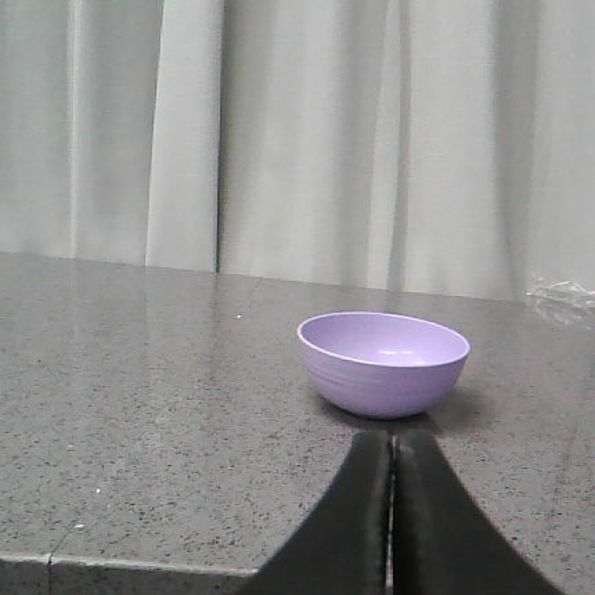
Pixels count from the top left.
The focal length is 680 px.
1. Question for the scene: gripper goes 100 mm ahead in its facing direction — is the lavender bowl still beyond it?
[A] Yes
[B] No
[A]
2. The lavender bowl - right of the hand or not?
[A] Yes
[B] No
[B]
